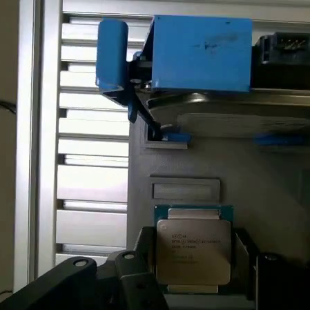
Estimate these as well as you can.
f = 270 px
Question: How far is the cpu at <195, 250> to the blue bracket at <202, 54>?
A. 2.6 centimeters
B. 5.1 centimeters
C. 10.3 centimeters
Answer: C.

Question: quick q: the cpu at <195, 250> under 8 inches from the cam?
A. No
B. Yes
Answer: B.

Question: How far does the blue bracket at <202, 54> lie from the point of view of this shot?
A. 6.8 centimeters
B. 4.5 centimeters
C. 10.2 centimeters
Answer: A.

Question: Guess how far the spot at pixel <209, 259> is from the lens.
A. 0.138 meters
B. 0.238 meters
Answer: A.

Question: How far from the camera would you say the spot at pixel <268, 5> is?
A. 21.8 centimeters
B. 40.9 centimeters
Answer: A.

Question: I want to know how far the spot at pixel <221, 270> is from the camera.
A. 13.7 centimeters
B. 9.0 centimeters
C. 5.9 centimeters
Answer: A.

